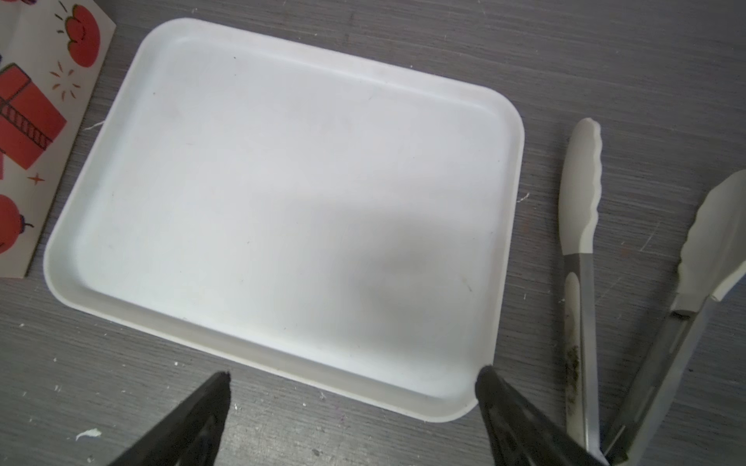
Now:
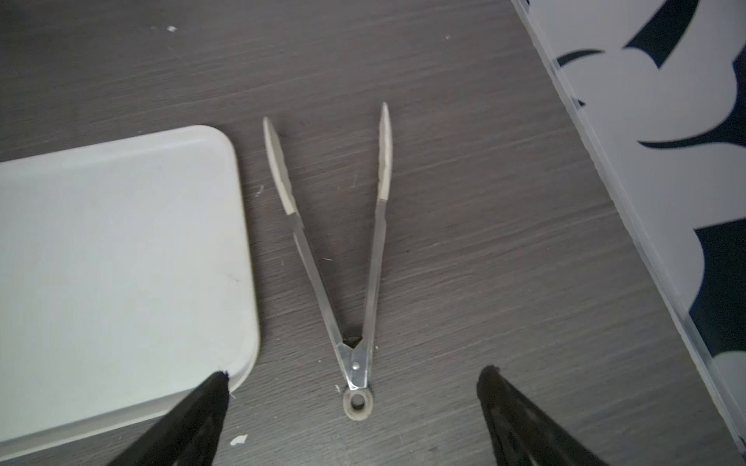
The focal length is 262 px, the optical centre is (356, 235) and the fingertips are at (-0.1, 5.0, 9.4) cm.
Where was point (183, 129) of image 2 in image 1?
[473, 86]
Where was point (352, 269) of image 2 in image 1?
[609, 351]
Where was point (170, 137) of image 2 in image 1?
[452, 89]
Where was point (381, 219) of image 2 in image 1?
[702, 323]
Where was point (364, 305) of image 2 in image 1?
[638, 416]
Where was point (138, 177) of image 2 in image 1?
[399, 119]
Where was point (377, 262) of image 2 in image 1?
[677, 373]
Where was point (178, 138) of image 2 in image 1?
[459, 94]
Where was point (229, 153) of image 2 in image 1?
[513, 139]
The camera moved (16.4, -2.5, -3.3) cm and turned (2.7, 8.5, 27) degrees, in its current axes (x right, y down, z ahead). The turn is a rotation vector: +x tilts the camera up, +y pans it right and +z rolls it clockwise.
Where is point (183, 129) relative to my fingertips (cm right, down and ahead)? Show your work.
Match in image 1: (473, 86)
Lens distortion: small
Without the rotation = (473, 86) rotated by (-2.7, -8.5, -27) degrees = (357, 80)
Parallax in x = 357 - 183 = 174 px
Pixels from centre = 357 - 356 = 1 px
Depth = (focal length * move right - pixels from centre * move ahead) / parallax = (262 * 16.4 - 1 * (-3.3)) / 174 = (4296.8 - (-3.3)) / 174 = 4300.1 / 174 = 24.7 cm
Right of the camera ≈ -16.3 cm
Down from the camera ≈ -9.4 cm
Offset = (right, down, depth) - fingertips = (-16.3, -9.4, 24.7) - (-0.1, 5.0, 9.4) = (-16.2, -14.4, 15.3) cm
Between the fingers? no
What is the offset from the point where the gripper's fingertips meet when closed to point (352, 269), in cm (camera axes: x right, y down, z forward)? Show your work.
Match in image 1: (609, 351)
Lens distortion: small
Without the rotation = (609, 351) rotated by (-2.7, -8.5, -27) degrees = (569, 244)
Parallax in x = 569 - 352 = 217 px
Pixels from centre = 569 - 356 = 213 px
Depth = (focal length * move right - pixels from centre * move ahead) / parallax = (262 * 16.4 - 213 * (-3.3)) / 217 = (4296.8 - (-702.9)) / 217 = 4999.7 / 217 = 23.0 cm
Right of the camera ≈ -0.4 cm
Down from the camera ≈ 2.8 cm
Offset = (right, down, depth) - fingertips = (-0.4, 2.8, 23.0) - (-0.1, 5.0, 9.4) = (-0.3, -2.2, 13.6) cm
Between the fingers? no
